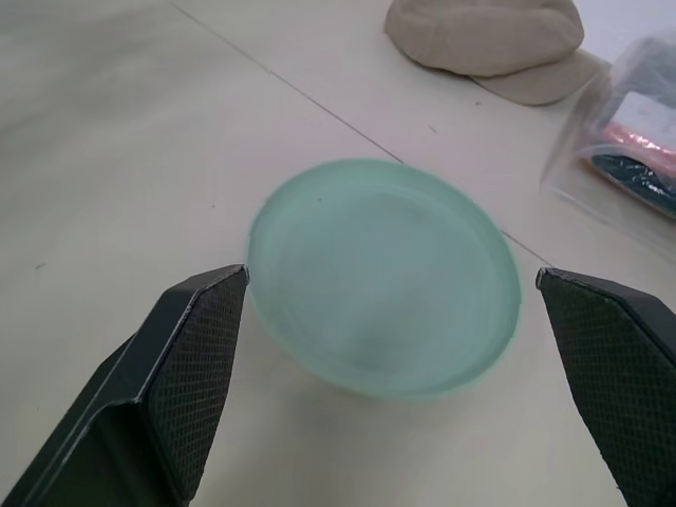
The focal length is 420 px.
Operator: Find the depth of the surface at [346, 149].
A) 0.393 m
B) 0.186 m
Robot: A)
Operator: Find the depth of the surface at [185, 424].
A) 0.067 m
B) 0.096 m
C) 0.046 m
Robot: A)
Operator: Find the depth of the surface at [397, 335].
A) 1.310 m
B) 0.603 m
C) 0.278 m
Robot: C)
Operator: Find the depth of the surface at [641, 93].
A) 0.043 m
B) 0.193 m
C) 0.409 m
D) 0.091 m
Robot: C)
